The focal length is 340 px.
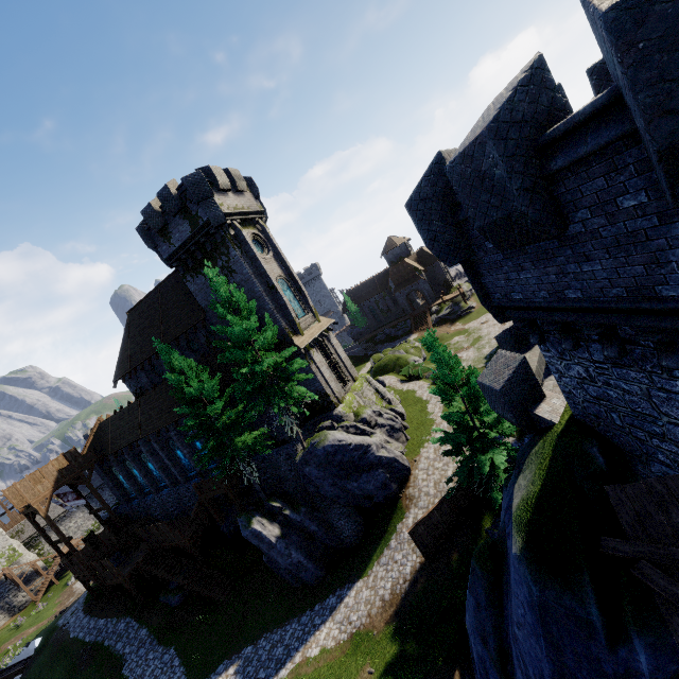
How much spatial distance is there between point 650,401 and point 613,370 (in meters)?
0.73

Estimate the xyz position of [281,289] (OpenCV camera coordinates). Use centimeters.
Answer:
(-472, -411, 2772)

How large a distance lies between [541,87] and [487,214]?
5.58 ft

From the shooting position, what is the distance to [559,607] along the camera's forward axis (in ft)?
21.0

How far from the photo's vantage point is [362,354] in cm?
6106

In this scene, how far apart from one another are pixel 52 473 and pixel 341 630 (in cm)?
2911

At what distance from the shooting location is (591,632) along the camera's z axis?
5.98 m

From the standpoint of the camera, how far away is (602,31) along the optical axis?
2.93 metres

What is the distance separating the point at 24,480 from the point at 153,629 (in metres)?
16.7

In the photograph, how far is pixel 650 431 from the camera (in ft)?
21.0

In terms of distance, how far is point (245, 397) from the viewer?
21875 mm

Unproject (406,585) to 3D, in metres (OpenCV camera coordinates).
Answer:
(3.69, 13.44, 18.58)

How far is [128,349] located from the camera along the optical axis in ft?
112

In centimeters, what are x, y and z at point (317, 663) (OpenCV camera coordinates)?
(-117, 1736, 1819)

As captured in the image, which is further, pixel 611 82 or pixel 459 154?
pixel 611 82

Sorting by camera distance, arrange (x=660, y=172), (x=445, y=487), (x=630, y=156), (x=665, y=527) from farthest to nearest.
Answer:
(x=445, y=487) → (x=665, y=527) → (x=630, y=156) → (x=660, y=172)

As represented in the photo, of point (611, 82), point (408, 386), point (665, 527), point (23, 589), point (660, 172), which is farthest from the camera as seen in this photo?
point (23, 589)

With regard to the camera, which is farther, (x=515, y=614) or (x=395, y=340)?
(x=395, y=340)

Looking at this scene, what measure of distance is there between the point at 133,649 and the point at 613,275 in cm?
3736

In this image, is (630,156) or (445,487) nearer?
(630,156)

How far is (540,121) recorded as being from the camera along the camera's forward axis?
4.67m

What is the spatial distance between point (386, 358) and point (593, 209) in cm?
4104

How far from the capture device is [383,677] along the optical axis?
15852 millimetres
